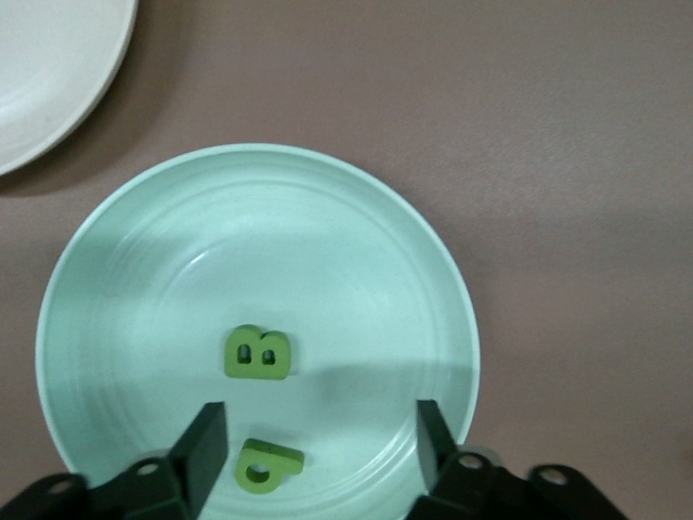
**Question:** Along the viewing direction, how far away is the spot at 577,198 (centimetres)? Number only.
**Answer:** 20.8

**Question:** What's the 3D distance the spot at 479,307 to the spot at 161,467 (centimetres)? Number only.
**Answer:** 15.9

**Question:** how far away is the spot at 329,380 from the camera in this shot
Measure in centimetres. Number only.
**Answer:** 21.1

